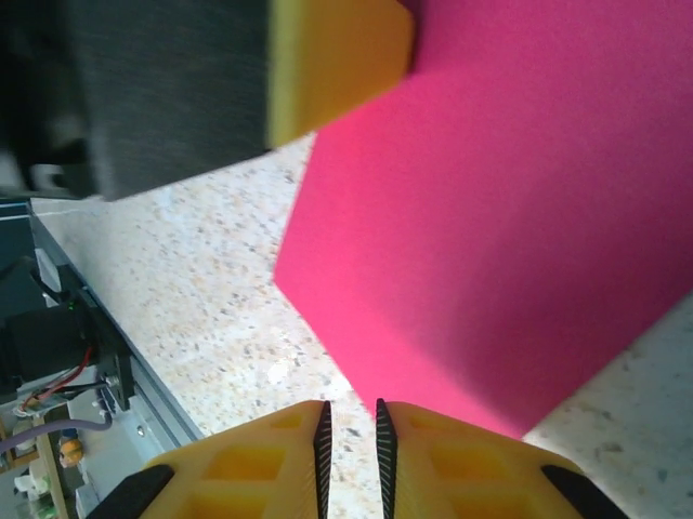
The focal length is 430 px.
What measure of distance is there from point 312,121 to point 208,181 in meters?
0.116

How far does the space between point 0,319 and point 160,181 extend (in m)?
0.398

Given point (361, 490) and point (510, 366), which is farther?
point (361, 490)

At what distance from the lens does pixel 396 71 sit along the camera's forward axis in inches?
3.70

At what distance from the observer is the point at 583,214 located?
0.256ft

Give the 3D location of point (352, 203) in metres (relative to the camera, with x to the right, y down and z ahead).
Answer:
(0.001, -0.017, 0.122)

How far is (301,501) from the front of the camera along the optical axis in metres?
0.056

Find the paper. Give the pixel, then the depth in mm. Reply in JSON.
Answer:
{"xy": [509, 216], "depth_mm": 89}

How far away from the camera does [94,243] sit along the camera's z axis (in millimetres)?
360

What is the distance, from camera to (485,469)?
0.068 meters

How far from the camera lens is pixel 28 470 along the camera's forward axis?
1.922 metres

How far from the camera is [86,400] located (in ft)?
1.733

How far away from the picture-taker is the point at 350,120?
4.55 inches

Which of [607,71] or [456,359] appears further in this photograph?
[456,359]

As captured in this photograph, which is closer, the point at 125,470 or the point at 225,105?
the point at 225,105

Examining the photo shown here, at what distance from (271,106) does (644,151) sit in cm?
6.3

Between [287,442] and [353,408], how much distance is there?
0.076 meters

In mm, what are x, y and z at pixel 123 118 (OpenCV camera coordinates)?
(-38, -25, 71)
